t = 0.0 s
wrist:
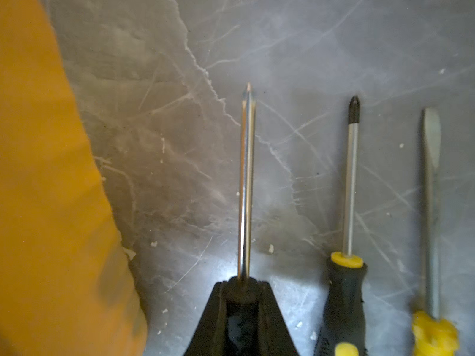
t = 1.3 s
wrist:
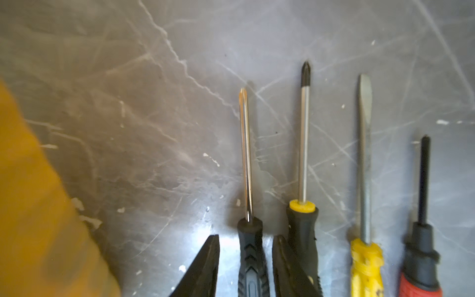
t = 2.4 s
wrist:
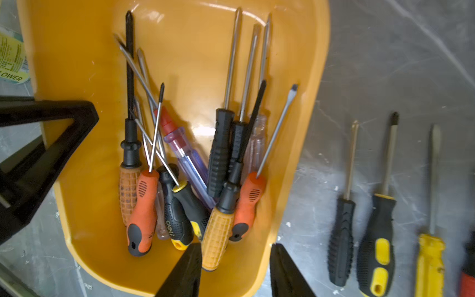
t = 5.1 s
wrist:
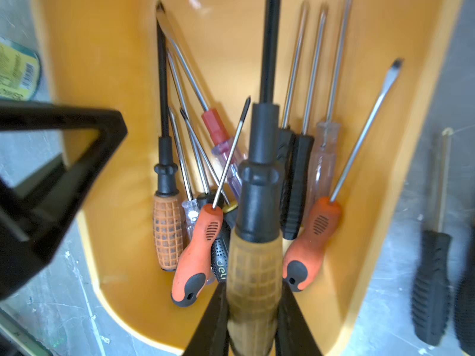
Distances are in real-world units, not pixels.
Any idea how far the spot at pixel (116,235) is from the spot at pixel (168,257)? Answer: 4.2 cm
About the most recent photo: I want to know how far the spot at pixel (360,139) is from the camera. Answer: 10.6 cm
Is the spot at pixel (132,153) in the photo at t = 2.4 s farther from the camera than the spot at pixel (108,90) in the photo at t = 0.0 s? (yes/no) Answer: yes
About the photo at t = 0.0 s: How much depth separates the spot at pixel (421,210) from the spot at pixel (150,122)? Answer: 2.7 cm
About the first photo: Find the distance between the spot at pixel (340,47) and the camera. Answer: 10.2 cm
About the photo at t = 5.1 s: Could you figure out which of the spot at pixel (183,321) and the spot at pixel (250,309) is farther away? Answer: the spot at pixel (183,321)
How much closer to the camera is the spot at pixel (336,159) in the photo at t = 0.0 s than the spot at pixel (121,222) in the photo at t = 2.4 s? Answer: 8.0 cm
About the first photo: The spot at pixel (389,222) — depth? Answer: 10.3 cm
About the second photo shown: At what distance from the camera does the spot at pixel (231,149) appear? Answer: 10.3 cm
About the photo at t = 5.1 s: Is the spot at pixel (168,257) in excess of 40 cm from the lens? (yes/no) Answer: no
